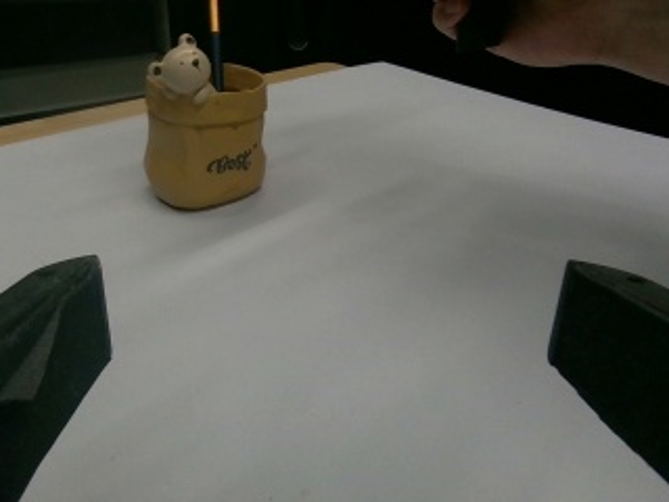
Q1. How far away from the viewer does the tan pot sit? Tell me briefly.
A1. 0.282m.

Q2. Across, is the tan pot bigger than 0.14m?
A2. No.

